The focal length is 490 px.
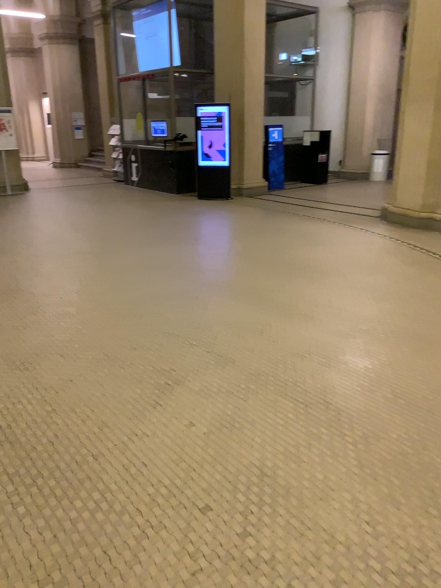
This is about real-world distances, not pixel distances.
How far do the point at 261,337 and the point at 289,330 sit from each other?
0.25 m

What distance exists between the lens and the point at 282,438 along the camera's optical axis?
95.0 inches

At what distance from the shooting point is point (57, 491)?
2076 mm

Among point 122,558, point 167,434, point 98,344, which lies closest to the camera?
point 122,558

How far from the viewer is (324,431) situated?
2463mm

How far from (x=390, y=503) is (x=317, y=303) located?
2291 millimetres

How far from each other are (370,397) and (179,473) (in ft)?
3.94

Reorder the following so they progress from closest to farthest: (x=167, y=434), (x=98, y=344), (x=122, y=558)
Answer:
1. (x=122, y=558)
2. (x=167, y=434)
3. (x=98, y=344)

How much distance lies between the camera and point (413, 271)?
4945 millimetres

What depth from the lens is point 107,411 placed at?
265cm

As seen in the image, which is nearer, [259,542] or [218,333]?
[259,542]

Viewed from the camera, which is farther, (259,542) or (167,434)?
(167,434)

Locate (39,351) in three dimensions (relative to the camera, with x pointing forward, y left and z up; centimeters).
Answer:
(336, 124, -44)

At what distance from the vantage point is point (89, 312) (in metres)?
4.04

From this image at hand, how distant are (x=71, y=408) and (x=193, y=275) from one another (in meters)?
2.41

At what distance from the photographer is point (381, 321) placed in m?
3.79

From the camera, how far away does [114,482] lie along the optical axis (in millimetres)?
2127

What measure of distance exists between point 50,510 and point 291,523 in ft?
3.19

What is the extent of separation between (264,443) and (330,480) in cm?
37

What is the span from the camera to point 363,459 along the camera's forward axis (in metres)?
2.26

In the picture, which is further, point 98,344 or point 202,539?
point 98,344

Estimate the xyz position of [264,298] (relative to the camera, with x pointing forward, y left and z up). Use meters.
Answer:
(4.27, -0.39, -0.10)

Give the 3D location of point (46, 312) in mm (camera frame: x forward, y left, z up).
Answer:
(4055, 1444, -207)
